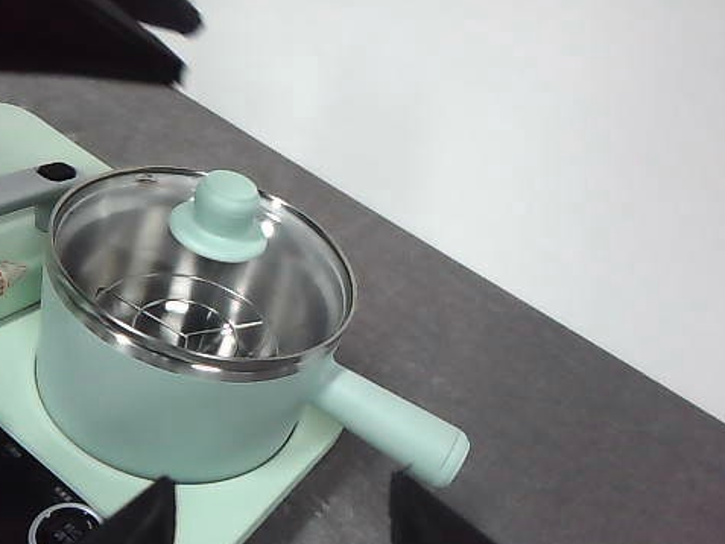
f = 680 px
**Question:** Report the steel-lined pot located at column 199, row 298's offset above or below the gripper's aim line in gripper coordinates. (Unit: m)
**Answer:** It's 0.054 metres down.

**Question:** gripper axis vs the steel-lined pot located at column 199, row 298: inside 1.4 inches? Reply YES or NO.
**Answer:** NO

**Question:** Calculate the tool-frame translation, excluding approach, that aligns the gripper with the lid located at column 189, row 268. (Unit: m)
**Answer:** The gripper should go 0.054 metres left and 0.037 metres down.

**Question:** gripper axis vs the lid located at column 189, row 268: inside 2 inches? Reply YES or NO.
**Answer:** NO

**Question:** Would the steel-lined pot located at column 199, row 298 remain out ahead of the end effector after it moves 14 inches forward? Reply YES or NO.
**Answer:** NO

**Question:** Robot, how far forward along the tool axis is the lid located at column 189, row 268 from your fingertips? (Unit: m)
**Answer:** 0.284 metres or so.

